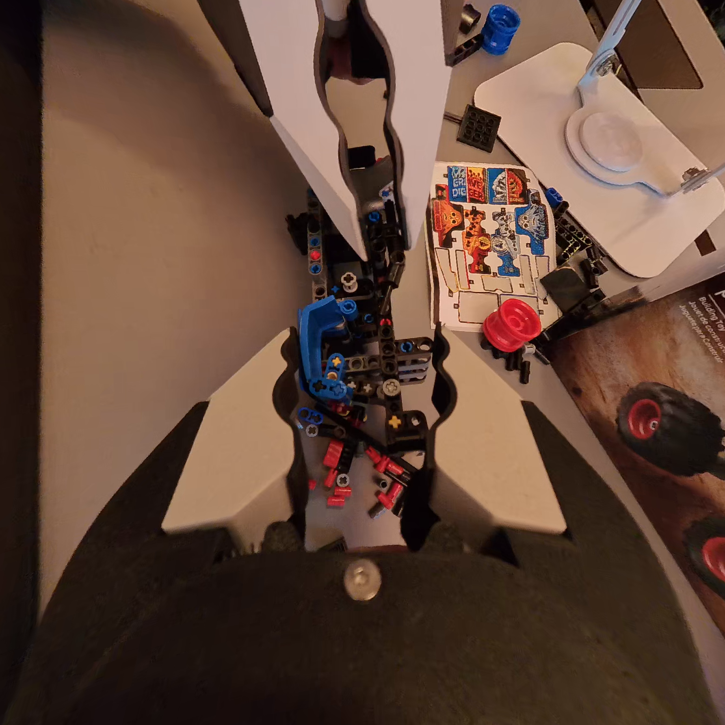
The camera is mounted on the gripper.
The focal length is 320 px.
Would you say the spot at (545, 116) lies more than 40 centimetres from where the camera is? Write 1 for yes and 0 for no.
0
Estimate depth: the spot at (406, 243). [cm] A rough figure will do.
14
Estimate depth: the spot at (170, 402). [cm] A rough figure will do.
19
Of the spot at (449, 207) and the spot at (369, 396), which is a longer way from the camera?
spot at (449, 207)
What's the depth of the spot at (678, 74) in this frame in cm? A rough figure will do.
34
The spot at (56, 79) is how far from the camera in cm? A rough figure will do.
22
